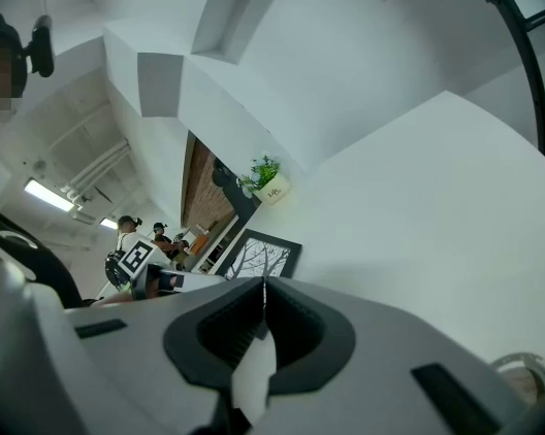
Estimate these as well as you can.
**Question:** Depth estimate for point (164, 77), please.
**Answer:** ~0.460 m

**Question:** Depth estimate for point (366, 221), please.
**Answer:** ~0.200 m

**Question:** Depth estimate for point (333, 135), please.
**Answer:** ~0.570 m

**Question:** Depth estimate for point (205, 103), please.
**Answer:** ~0.556 m

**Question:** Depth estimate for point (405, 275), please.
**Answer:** ~0.115 m

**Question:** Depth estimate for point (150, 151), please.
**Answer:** ~1.525 m

